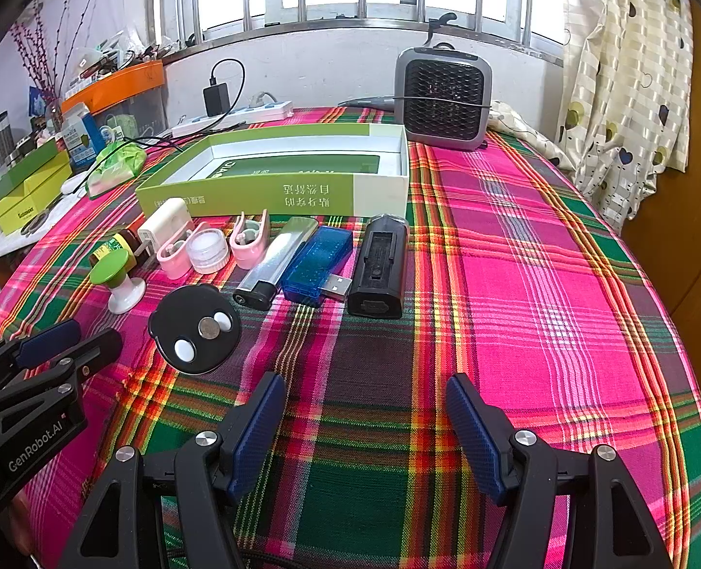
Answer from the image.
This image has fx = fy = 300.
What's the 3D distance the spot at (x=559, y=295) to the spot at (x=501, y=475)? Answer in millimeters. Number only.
141

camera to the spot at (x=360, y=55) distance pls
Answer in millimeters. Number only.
551

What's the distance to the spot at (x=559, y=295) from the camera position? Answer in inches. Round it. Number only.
6

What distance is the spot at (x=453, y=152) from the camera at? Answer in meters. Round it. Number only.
0.33

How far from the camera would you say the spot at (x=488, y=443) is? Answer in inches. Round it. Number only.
3

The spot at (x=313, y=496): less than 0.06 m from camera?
no

